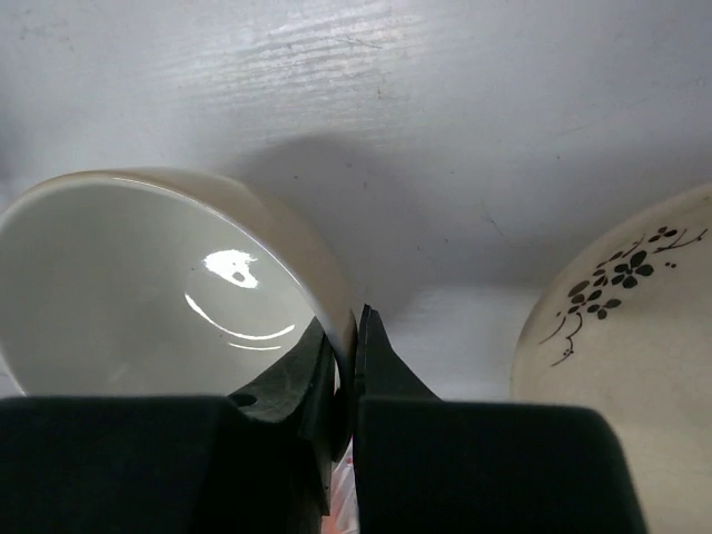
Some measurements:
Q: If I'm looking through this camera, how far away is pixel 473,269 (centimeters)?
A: About 16.2 cm
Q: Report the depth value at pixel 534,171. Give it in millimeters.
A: About 142 mm
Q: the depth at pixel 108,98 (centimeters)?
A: About 17.6 cm
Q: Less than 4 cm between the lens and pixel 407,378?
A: No
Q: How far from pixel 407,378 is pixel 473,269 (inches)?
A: About 3.3 in
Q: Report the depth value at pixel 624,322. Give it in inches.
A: About 5.9 in
